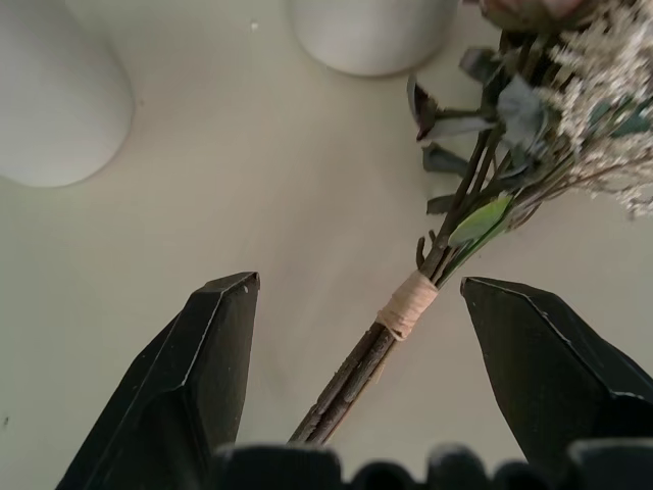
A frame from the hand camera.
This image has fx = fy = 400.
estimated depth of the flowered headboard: Not in frame
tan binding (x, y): (406, 305)
